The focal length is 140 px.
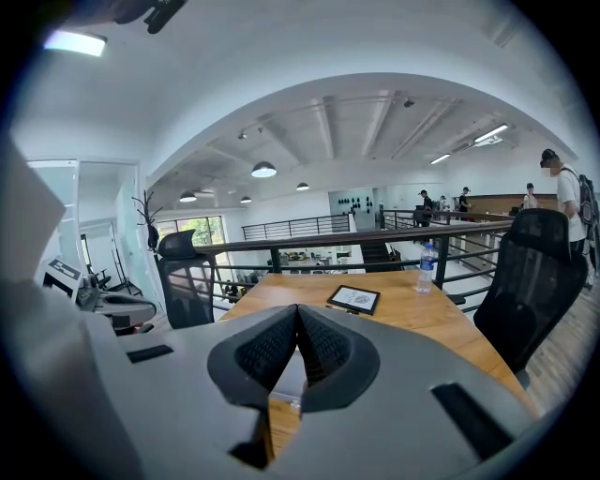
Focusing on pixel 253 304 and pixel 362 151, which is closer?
pixel 253 304

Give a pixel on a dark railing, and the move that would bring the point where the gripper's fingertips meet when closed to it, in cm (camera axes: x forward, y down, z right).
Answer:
[359, 234], offset (80.1, -6.7, 40.0)

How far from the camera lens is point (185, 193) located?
350.9 centimetres

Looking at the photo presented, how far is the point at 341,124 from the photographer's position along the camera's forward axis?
3427mm

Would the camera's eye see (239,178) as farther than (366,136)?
Yes

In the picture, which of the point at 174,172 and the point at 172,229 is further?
the point at 172,229

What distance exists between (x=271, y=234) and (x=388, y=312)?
692.6 centimetres

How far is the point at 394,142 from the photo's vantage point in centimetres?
390.8

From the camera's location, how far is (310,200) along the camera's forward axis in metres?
6.25

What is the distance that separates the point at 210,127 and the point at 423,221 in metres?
4.55

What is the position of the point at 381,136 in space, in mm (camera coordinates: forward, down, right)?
(3698, -3301, 2631)

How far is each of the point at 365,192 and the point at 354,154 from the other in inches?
65.77

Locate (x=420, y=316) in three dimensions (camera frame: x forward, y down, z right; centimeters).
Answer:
(39.2, 29.6, 44.5)

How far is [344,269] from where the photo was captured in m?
0.98

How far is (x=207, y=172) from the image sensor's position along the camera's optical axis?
458.3 cm

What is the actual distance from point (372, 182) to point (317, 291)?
597.0 centimetres

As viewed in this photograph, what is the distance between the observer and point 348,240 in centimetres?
91.4

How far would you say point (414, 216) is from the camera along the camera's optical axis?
315.0 centimetres
